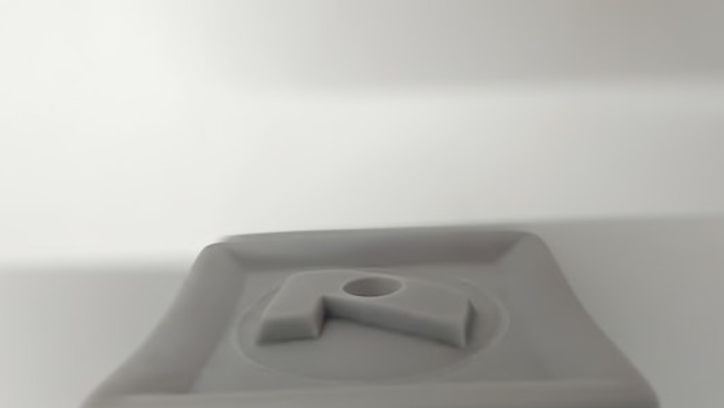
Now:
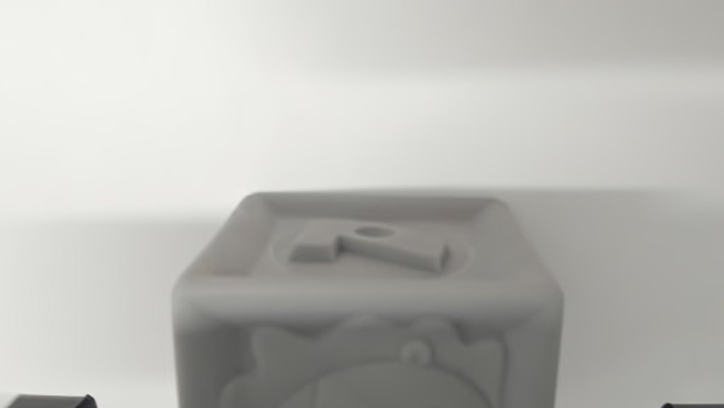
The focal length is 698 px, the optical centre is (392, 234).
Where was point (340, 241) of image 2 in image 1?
[325, 305]
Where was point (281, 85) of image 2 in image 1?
[248, 97]
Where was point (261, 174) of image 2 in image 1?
[229, 212]
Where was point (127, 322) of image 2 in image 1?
[71, 401]
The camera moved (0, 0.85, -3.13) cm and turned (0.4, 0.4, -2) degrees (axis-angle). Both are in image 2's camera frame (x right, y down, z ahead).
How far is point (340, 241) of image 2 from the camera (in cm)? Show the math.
Match in image 1: (325, 305)
Lens distortion: small
Without the rotation = (325, 305) rotated by (-0.4, -0.4, 2) degrees = (318, 308)
Shift in y = 308 - 241 = 67 px
Pixels from centre = 308 - 234 = 74 px
Depth = (focal length · move down - pixels from centre · move ahead) / shift = (698 · 0.85 - 74 · (-3.13)) / 67 = (593.3 - (-231.62)) / 67 = 824.92 / 67 = 12.3 cm
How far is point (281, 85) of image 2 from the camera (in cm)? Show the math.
Match in image 1: (248, 97)
Lens distortion: small
Without the rotation = (248, 97) rotated by (-0.4, -0.4, 2) degrees = (248, 97)
Shift in x = 248 - 281 = -33 px
Pixels from centre = 248 - 392 = -144 px
Depth = (focal length · move right - pixels from centre · move ahead) / shift = (698 · 0 - (-144) · (-3.13)) / (-33) = (0 - 450.72) / (-33) = -450.72 / (-33) = 13.7 cm
